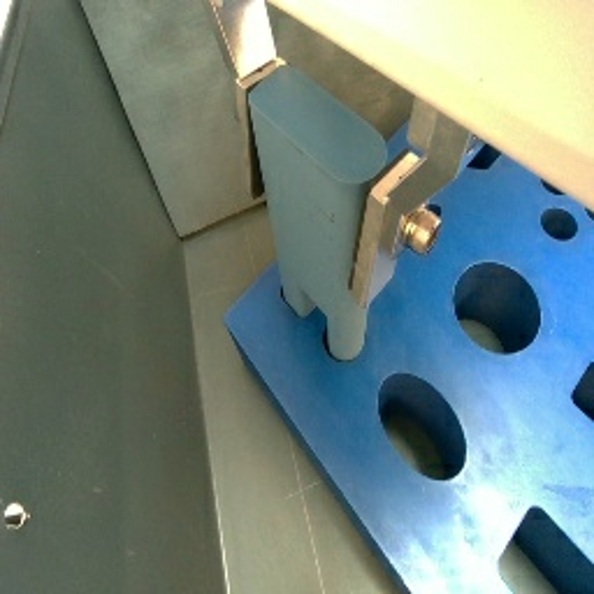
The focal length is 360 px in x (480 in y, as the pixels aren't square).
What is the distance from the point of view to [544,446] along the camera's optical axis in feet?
0.543

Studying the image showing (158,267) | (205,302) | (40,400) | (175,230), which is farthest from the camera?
(175,230)

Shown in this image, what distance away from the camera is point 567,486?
6.21 inches

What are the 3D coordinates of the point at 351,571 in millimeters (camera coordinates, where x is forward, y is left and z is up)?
(198, -34, -112)

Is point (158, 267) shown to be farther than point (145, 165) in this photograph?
No

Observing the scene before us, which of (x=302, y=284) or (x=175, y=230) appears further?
(x=175, y=230)

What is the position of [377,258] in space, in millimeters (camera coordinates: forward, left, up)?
(120, -29, 10)

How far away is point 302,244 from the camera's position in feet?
0.500

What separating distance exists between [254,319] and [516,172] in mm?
179

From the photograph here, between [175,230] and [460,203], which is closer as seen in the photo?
[460,203]

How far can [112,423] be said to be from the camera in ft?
0.580

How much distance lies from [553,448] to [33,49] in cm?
31.9

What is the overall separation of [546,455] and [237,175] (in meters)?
0.250

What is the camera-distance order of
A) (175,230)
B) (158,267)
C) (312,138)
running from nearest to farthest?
(312,138)
(158,267)
(175,230)

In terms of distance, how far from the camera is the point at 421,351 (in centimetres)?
19.3

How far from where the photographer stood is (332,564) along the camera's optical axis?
0.201 meters

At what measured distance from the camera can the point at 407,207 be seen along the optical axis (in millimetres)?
107

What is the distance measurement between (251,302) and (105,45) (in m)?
0.196

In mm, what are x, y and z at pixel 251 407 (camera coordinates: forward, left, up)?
(245, 26, -54)

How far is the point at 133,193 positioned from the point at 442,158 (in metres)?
0.232

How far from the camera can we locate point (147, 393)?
0.680ft

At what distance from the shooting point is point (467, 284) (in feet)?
0.714
